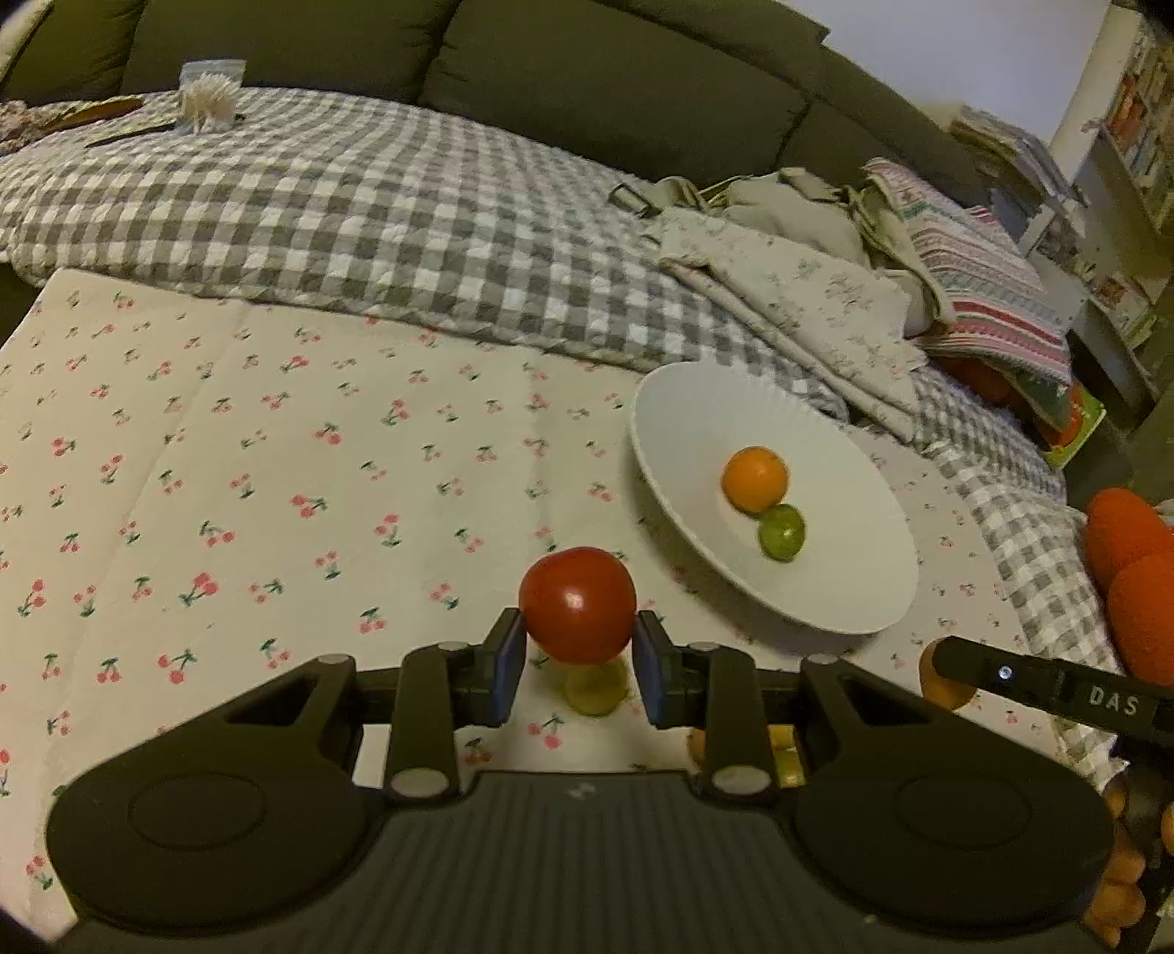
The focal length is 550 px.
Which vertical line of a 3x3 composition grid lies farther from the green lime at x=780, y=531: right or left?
left
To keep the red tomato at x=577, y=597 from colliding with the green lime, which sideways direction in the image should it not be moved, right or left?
right
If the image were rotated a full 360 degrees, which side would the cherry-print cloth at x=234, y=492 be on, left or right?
left
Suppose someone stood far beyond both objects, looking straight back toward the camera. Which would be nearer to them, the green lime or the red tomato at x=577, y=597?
the green lime
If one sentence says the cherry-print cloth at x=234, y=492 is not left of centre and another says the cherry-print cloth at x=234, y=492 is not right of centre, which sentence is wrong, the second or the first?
the first
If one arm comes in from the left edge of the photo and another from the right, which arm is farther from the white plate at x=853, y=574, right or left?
left
